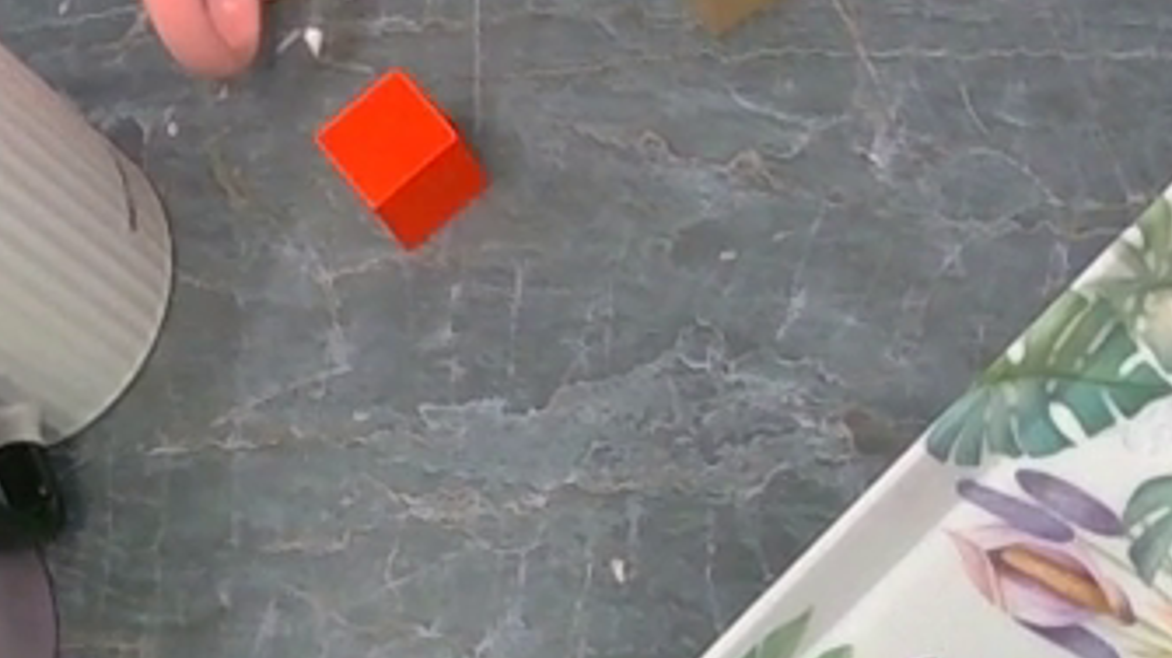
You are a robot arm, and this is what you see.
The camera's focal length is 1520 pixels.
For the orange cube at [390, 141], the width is 3cm.
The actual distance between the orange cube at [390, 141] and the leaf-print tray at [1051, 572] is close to 17cm.
